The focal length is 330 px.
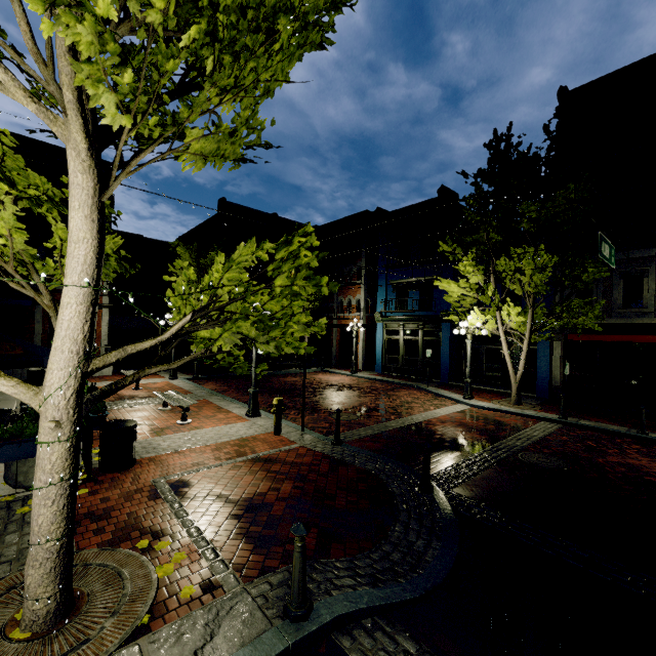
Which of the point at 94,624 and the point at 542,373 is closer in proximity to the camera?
the point at 94,624

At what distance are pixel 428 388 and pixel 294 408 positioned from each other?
777 centimetres

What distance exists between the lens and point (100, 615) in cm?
315

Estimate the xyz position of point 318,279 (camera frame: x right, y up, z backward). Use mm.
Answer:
(-105, 525, -3535)

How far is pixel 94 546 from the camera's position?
4160 mm

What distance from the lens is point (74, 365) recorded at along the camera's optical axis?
9.34 feet

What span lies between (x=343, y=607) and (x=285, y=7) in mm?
5464

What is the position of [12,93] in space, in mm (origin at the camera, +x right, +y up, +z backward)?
(-2348, 1745, -2443)

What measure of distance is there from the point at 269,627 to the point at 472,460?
609 centimetres

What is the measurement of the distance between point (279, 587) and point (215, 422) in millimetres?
6756

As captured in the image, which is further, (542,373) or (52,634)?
(542,373)

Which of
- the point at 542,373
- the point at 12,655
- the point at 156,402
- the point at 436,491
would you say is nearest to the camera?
the point at 12,655

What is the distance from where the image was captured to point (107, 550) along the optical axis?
4043mm

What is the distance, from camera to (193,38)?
2.26m

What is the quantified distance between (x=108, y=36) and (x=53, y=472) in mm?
3288

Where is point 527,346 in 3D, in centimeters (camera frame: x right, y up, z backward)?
(810, -77, -1332)

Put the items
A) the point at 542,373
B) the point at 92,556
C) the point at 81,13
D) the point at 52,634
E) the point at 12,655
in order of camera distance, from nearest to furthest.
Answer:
the point at 81,13
the point at 12,655
the point at 52,634
the point at 92,556
the point at 542,373

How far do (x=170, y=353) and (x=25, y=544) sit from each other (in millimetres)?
22114

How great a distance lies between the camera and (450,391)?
16.5 m

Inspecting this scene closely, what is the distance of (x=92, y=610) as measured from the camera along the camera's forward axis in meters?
3.20

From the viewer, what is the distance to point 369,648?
3.06 m

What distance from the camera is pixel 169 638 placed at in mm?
2953

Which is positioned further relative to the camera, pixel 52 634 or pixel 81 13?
pixel 52 634
